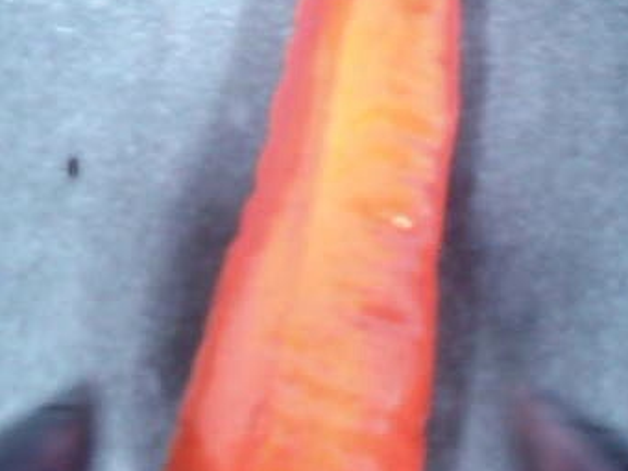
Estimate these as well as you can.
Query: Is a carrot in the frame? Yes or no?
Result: yes
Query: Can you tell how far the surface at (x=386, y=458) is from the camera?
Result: about 0.119 meters
